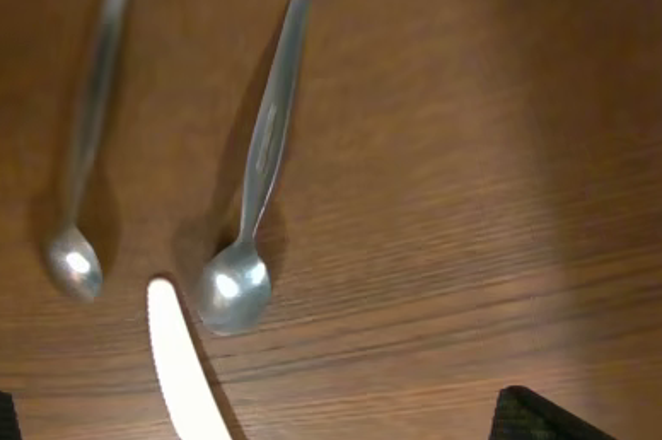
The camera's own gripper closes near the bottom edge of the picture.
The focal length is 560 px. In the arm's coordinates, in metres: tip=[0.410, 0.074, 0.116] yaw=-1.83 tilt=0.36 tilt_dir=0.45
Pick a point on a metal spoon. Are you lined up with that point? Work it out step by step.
Metal spoon: at (70, 253)
Where the gripper would land: (333, 255)
Gap right in the image ≈ -0.109 m
Gap up in the image ≈ -0.005 m
Image right, in the arm's axes = (cos(yaw), sin(yaw)) = (cos(-1.83), sin(-1.83)) = (-0.256, -0.967)
Image up, in the arm's axes = (-sin(yaw), cos(yaw)) = (0.967, -0.256)
Move = gap right × image right + gap up × image up = -0.109 × (-0.256, -0.967) + (-0.005) × (0.967, -0.256) = (0.023, 0.107) m
New position = tip + move = (0.410, 0.074) + (0.023, 0.107) = (0.433, 0.181) m
Length of the move = √(0.023² + 0.107²) = 0.109 m
Lined up (within 0.02 m)? 0.109 ≥ 0.02, so no
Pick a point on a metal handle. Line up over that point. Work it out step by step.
Metal handle: at (270, 127)
Where the gripper would land: (333, 255)
Gap right in the image ≈ -0.024 m
Gap up in the image ≈ 0.048 m
Image right, in the arm's axes = (cos(yaw), sin(yaw)) = (cos(-1.83), sin(-1.83)) = (-0.256, -0.967)
Image up, in the arm's axes = (-sin(yaw), cos(yaw)) = (0.967, -0.256)
Move = gap right × image right + gap up × image up = -0.024 × (-0.256, -0.967) + 0.048 × (0.967, -0.256) = (0.053, 0.011) m
New position = tip + move = (0.410, 0.074) + (0.053, 0.011) = (0.463, 0.085) m
Length of the move = √(0.053² + 0.011²) = 0.054 m
Lined up before the move (within 0.02 m)? 0.054 ≥ 0.02, so no
